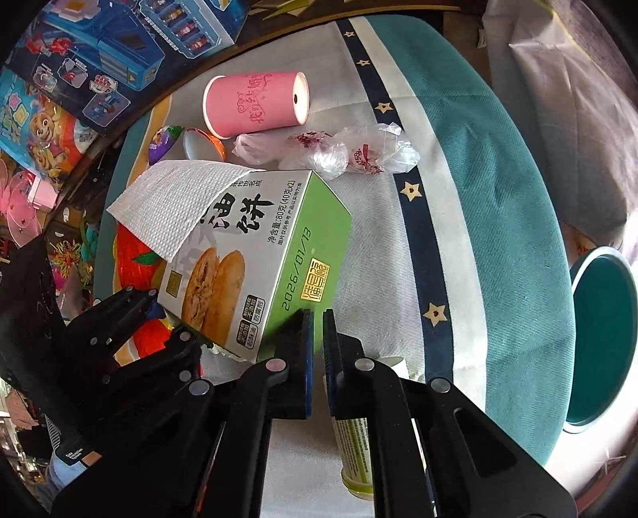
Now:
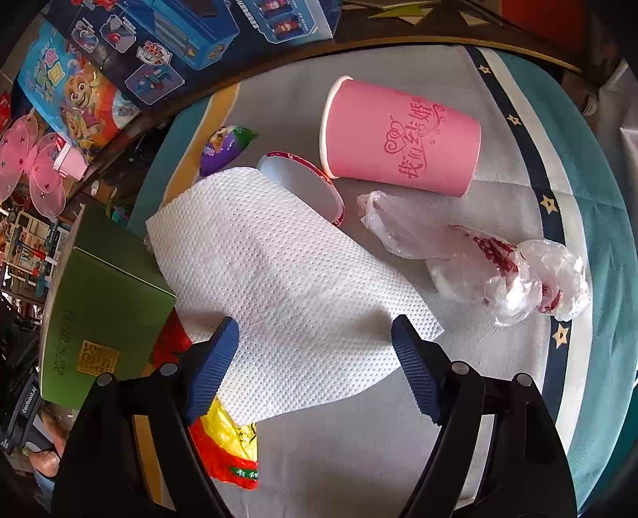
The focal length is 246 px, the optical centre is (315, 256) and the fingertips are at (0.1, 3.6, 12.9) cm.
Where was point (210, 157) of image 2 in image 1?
[154, 150]
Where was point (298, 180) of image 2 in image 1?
[201, 145]
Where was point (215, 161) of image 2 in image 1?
[158, 152]
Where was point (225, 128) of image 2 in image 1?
[162, 128]
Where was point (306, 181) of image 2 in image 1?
[206, 144]
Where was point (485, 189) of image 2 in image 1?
[328, 113]
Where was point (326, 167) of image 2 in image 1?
[214, 132]
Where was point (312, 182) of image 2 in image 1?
[209, 144]
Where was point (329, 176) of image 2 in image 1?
[219, 138]
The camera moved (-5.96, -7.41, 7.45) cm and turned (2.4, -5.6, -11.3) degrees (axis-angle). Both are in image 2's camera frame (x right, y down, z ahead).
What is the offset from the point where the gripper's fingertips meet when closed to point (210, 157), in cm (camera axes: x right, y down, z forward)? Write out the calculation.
Match in image 1: (154, 150)
Lens distortion: too large to triangulate
Depth ≈ 21.6 cm
Right of the camera ≈ -10.5 cm
Down from the camera ≈ -10.0 cm
From the fingertips = (right, down, depth) - fingertips = (-10.5, -10.0, 21.6) - (0.1, 3.6, 12.9) = (-10.6, -13.6, 8.7) cm
Between the fingers? no
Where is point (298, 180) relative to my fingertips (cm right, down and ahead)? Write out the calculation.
Match in image 1: (201, 145)
Lens distortion: too large to triangulate
Depth ≈ 14.9 cm
Right of the camera ≈ -1.1 cm
Down from the camera ≈ -4.8 cm
From the fingertips = (right, down, depth) - fingertips = (-1.1, -4.8, 14.9) - (0.1, 3.6, 12.9) = (-1.2, -8.4, 2.0) cm
Between the fingers? no
